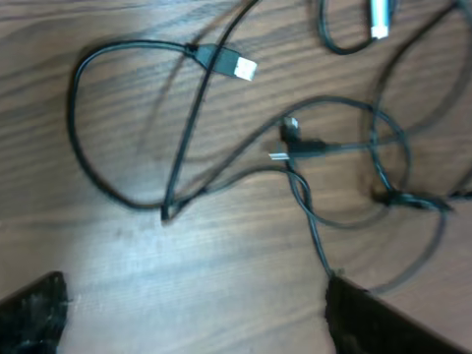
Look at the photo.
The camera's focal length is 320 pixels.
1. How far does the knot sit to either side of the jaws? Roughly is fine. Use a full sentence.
In the left-right direction, the knot is displaced from the claw by 20 centimeters to the right.
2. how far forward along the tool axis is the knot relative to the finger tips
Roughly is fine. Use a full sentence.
Measured along the approach axis, the fingertips are short of the knot by 18 centimeters.
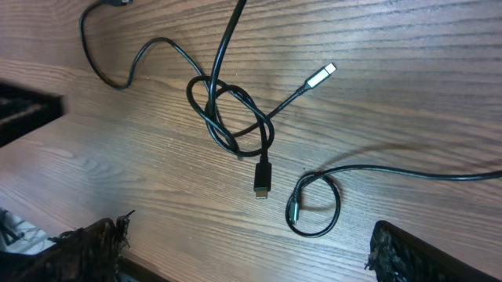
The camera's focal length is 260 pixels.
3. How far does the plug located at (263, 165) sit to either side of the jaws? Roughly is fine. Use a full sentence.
In the left-right direction, the plug located at (263, 165) is displaced from the claw by 1 centimeter to the right.
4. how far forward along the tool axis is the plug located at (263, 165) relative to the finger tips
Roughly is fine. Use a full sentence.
Measured along the approach axis, the fingertips are short of the plug located at (263, 165) by 9 centimeters.
